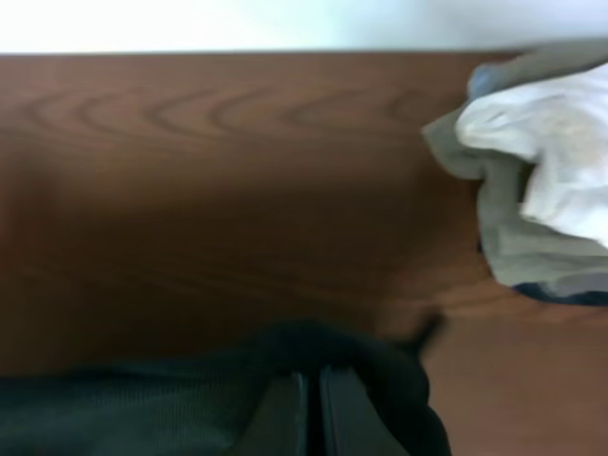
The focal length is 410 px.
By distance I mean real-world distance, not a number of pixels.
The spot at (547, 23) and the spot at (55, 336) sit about 710 mm from each other.
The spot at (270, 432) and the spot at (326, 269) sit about 433 mm from each other.
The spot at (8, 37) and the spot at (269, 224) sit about 503 mm from each other.
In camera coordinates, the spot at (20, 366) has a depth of 507 mm.
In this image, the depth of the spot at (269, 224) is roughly 515 mm.
